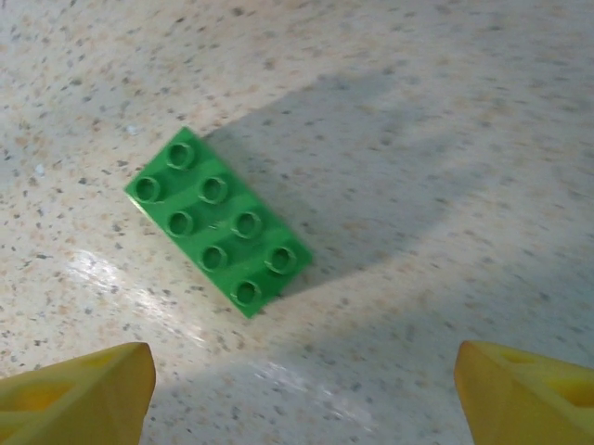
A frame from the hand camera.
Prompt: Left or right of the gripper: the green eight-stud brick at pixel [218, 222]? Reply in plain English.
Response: Measured against the claw, the green eight-stud brick at pixel [218, 222] lies left.

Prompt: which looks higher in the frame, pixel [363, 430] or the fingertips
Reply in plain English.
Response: In the frame, the fingertips appear higher than pixel [363, 430].

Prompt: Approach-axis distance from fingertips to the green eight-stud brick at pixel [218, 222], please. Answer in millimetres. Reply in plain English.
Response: The fingertips would draw level with the green eight-stud brick at pixel [218, 222] after a forward move of 42mm.

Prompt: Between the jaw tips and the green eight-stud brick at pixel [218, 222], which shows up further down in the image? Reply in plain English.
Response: In the image, the jaw tips appear further down.

